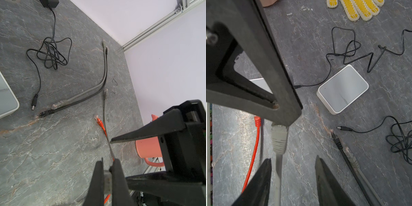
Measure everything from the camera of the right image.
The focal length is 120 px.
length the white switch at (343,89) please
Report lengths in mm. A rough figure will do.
About 109 mm.
